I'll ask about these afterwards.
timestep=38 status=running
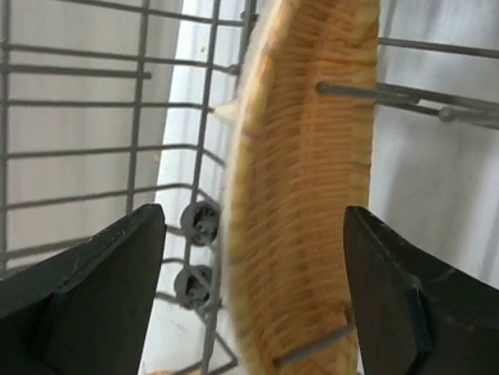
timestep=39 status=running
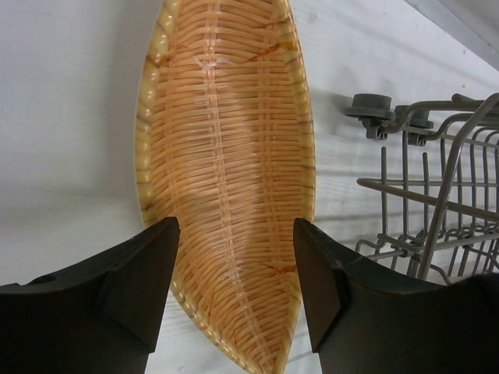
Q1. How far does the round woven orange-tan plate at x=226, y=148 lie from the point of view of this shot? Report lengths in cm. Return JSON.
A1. {"result_cm": 18}

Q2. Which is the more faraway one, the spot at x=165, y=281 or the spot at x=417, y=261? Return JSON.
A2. {"result": "spot at x=417, y=261"}

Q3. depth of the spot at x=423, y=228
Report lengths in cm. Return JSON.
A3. {"result_cm": 33}

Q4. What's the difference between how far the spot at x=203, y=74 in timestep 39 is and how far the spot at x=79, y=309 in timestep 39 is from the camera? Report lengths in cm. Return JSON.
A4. {"result_cm": 10}

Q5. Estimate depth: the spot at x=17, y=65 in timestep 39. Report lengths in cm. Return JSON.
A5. {"result_cm": 13}

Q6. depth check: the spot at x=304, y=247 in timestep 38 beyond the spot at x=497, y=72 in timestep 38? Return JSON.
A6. {"result": false}

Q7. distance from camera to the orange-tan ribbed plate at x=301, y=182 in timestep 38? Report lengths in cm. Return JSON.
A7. {"result_cm": 18}

